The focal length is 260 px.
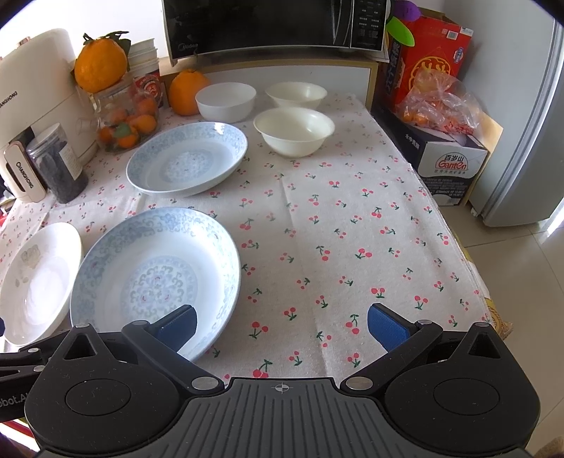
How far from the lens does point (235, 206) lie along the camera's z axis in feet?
1.016

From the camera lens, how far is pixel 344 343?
0.208 meters

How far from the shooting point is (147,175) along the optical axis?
0.349 m

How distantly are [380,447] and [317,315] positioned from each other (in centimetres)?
19.2

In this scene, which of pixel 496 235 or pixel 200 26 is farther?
pixel 496 235

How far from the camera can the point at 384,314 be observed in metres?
0.110

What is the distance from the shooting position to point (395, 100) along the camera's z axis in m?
0.672

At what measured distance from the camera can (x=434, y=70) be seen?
21.22 inches

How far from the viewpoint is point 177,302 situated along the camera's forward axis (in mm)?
225

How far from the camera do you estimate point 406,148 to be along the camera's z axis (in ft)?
2.159

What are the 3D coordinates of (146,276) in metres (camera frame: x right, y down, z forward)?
(-0.138, 0.034, 0.241)

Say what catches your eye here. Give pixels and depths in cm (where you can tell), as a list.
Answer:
- microwave [275, 24]: 39.2 cm
- blue-patterned plate [155, 278]: 24.1 cm
- cherry-print tablecloth [352, 226]: 29.1 cm
- cream bowl [295, 93]: 47.8 cm
- white bowl [225, 102]

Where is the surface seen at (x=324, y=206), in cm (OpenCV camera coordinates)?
(5.0, -4.3, 31.0)

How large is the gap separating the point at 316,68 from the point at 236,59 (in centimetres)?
18.6

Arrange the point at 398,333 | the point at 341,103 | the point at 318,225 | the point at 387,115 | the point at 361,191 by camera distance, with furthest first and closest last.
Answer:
the point at 387,115 → the point at 341,103 → the point at 361,191 → the point at 318,225 → the point at 398,333

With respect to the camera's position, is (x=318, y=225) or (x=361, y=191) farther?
(x=361, y=191)

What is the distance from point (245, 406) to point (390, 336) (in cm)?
7.7

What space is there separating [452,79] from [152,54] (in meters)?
0.769
